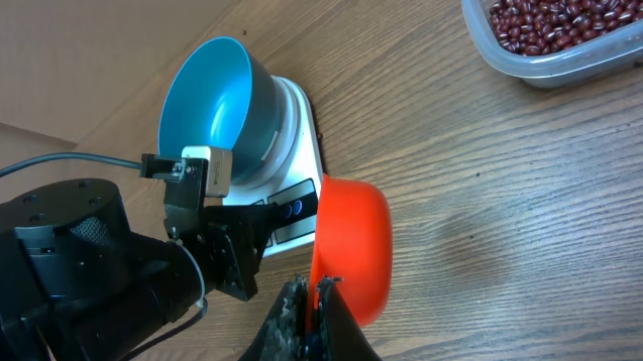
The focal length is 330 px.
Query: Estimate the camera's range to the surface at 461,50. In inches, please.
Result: 11.7 inches
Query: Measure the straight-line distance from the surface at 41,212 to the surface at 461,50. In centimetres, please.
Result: 33.4 centimetres
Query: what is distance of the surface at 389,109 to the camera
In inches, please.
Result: 13.0 inches
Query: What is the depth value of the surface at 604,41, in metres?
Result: 0.177 metres
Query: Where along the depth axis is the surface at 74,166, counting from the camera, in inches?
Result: 34.1 inches
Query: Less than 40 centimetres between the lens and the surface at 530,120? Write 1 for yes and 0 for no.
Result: 1
